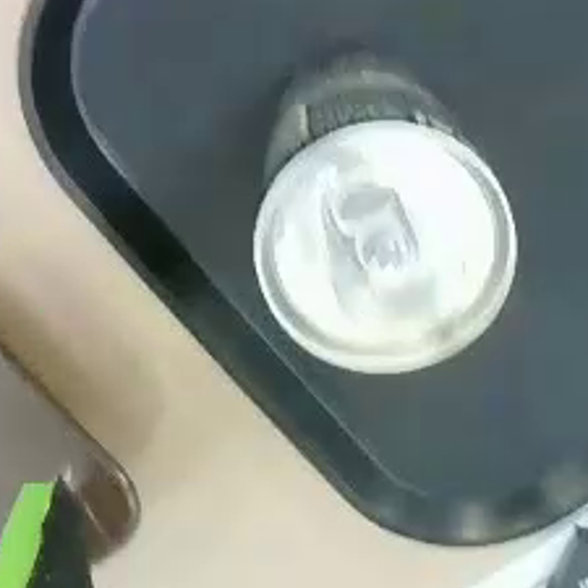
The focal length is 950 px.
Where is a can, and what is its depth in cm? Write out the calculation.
Location: (385, 228)
Endpoints: (262, 197), (515, 238)
Span in the image = √((515 - 262)² + (238 - 197)²) = 256 px
True span ≈ 5.0 cm
Depth = focal length · true span / span in the image = 950 · 5.0 / 256 = 18.6 cm
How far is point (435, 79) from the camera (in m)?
0.293
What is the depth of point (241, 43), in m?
0.289
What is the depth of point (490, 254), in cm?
18.3
